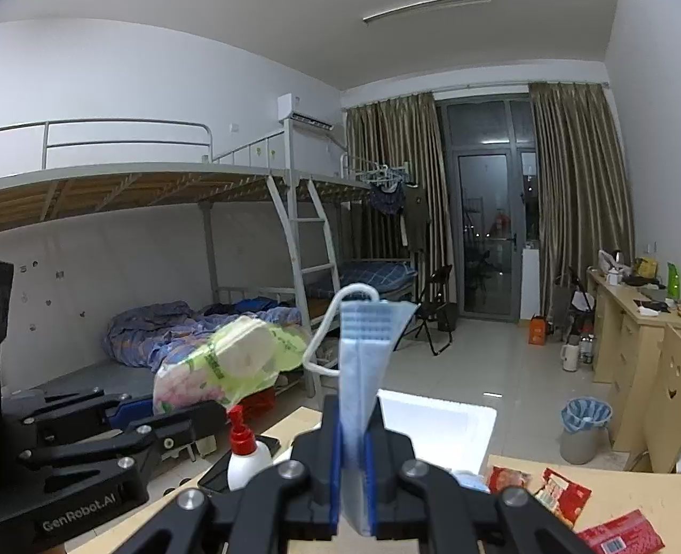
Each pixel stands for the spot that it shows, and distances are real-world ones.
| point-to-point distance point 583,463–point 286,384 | 1.93 m. |
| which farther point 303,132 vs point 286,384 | Point 303,132. |
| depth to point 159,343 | 1.37 m. |
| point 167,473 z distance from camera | 1.30 m. |
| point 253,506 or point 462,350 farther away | Point 462,350. |
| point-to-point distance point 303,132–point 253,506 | 3.88 m. |
